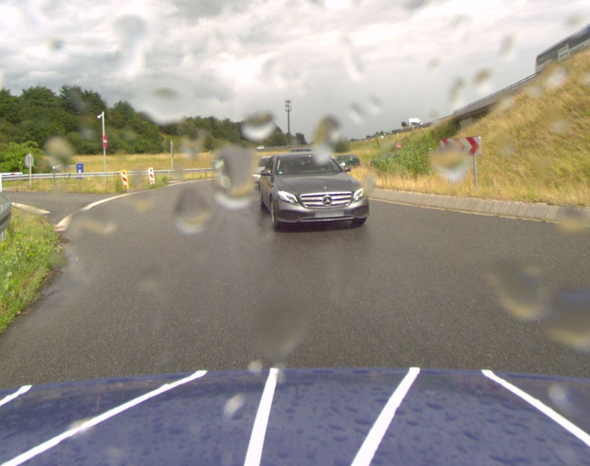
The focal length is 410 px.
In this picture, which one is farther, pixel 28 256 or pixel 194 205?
pixel 194 205

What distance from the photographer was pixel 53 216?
11346 mm

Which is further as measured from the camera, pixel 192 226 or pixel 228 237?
pixel 192 226

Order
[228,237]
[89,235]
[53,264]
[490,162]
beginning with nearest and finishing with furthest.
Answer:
[53,264]
[228,237]
[89,235]
[490,162]

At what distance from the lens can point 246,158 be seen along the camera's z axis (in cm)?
7710

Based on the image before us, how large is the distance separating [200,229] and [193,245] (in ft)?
4.46

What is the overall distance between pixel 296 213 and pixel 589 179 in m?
8.36

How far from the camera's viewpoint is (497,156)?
1478 cm

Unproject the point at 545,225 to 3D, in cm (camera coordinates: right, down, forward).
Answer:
(458, -18, 796)

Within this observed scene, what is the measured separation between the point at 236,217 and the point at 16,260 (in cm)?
535

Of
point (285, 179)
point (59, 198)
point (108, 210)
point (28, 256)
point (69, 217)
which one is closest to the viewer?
point (28, 256)

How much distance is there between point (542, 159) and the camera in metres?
12.8

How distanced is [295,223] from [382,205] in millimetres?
4842

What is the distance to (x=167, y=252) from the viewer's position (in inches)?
282

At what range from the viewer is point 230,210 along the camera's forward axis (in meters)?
11.8

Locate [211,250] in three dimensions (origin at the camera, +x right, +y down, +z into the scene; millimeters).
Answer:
(-1472, 259, 7238)

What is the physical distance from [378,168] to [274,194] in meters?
13.3

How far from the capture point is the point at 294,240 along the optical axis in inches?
309

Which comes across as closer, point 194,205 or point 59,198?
point 194,205

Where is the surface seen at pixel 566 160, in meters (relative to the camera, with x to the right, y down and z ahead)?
(7.61, -2.10, 11.91)

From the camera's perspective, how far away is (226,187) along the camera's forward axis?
20.1 meters

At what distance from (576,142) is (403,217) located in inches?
269

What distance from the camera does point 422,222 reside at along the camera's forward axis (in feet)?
30.5
